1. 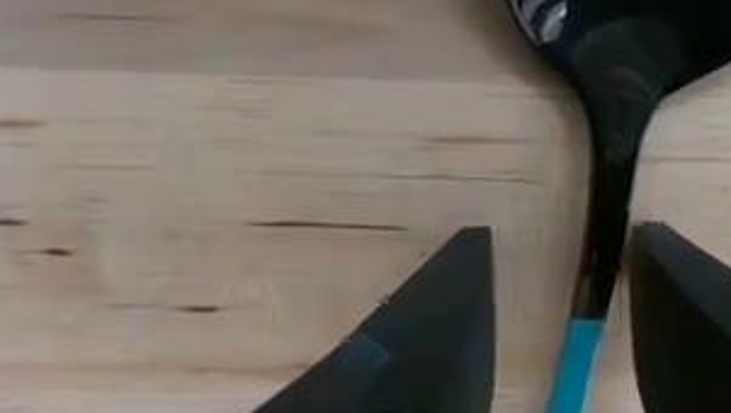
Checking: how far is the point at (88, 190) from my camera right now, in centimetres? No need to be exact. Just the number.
10
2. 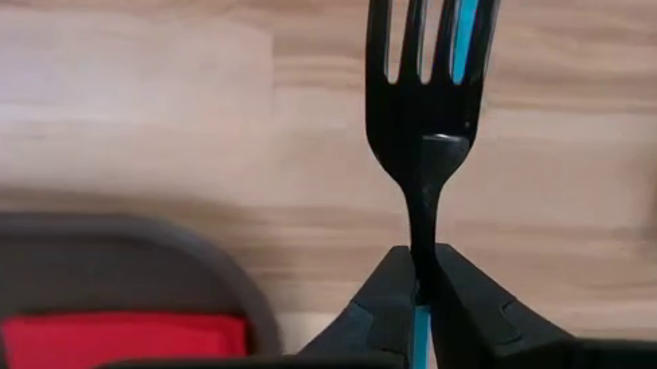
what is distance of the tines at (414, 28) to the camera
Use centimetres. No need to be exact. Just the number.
9
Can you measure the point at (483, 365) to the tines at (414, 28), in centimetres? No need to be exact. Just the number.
7
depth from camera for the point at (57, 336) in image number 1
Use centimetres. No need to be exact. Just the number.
11
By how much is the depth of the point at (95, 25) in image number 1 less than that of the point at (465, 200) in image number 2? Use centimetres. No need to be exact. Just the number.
10
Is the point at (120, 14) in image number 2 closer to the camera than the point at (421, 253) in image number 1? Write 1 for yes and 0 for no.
0
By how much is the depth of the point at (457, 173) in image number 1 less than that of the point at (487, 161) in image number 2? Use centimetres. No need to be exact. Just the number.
8
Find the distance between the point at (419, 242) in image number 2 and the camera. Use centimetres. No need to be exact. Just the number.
10
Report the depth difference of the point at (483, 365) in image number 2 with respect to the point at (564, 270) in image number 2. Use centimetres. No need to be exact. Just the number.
-13
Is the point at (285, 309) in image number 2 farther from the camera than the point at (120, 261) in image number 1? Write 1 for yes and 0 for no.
1
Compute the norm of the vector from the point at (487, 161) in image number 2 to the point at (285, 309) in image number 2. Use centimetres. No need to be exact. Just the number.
12
